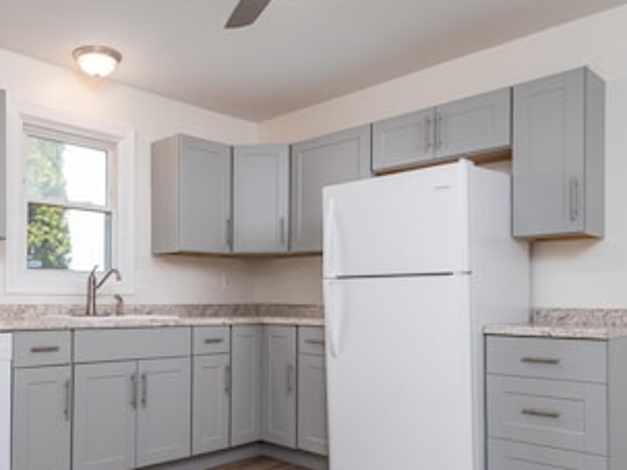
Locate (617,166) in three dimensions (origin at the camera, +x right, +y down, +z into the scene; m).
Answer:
(1.41, -0.30, 3.24)

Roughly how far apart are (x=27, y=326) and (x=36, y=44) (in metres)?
1.65

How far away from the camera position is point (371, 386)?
304cm

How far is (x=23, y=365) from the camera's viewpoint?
2433mm

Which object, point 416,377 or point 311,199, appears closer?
point 416,377

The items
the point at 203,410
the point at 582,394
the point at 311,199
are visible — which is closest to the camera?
the point at 582,394

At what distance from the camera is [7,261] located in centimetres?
302

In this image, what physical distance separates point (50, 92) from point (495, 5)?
2.43 m

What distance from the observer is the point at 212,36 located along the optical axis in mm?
3241

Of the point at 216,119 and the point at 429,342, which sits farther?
the point at 216,119

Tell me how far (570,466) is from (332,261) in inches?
55.2

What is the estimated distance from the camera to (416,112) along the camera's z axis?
11.6 feet

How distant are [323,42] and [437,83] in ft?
2.73

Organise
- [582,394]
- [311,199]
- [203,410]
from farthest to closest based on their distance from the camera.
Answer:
[311,199], [203,410], [582,394]

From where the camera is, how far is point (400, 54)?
12.1ft

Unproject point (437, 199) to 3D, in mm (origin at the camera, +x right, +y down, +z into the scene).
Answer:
(534, -145, 2897)

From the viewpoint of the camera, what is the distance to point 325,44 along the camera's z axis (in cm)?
346

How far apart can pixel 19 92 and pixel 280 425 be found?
2560mm

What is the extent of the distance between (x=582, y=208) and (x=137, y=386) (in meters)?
2.33

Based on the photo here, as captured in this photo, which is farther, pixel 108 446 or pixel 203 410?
pixel 203 410

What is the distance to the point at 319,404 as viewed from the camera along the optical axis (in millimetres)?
3461

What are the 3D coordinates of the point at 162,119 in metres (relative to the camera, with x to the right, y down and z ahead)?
(-1.09, -0.81, 4.07)

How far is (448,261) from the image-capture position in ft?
9.31
